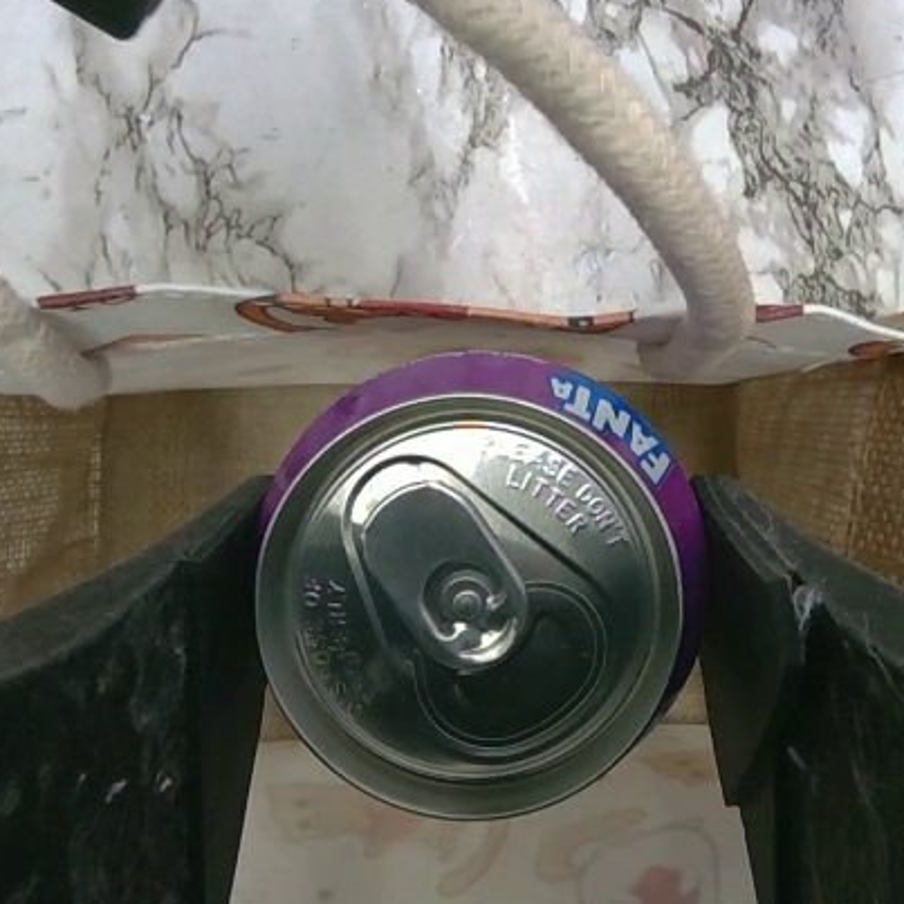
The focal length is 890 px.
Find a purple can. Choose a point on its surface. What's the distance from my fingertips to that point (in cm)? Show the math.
Where the fingertips would meet: pixel (488, 491), depth: about 14.9 cm
Purple can: pixel (483, 575), depth: about 11.1 cm
Forward = object depth - fingertip depth = 11.1 - 14.9 = -3.8 cm
Right of the fingertips: about 0.1 cm
Down from the fingertips: about 0.6 cm
Distance = sqrt(forward^2 + right^2 + down^2) = sqrt((-3.8)^2 + 0.1^2 + 0.6^2) = 3.8 cm
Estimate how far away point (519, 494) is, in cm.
11.2
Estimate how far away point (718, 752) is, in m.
0.122
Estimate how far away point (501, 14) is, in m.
0.091
